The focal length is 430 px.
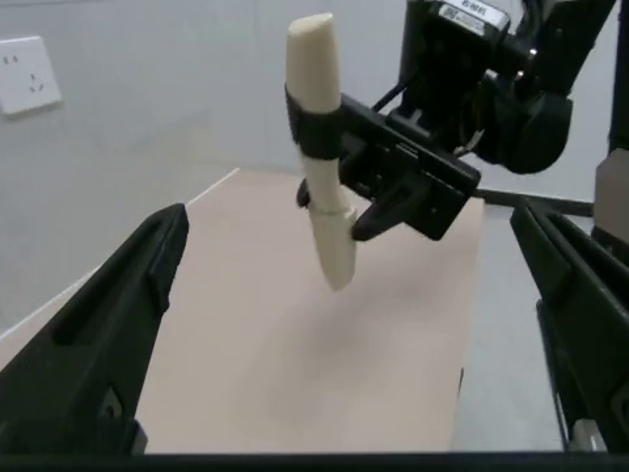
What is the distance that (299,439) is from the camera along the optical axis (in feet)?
1.412

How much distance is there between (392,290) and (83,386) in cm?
58.7

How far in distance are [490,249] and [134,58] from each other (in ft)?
5.209

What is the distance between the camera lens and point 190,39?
0.815 metres

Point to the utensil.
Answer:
[317,171]

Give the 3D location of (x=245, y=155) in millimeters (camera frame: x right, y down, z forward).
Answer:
(-173, -201, 1086)

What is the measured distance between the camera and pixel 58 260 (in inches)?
25.00

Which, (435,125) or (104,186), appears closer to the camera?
(435,125)

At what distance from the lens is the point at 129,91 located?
27.35 inches

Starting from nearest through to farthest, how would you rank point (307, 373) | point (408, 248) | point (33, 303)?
point (307, 373) < point (33, 303) < point (408, 248)

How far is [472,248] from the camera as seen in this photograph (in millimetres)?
726

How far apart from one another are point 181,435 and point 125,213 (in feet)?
1.411

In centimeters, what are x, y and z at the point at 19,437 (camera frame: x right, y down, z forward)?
(-4.4, 3.0, 6.4)

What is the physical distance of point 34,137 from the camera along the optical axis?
0.566m

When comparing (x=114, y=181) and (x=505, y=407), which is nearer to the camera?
(x=114, y=181)

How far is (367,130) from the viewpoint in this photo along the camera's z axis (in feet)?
1.022

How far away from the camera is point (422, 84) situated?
0.335 m

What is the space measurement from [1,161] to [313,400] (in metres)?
0.476
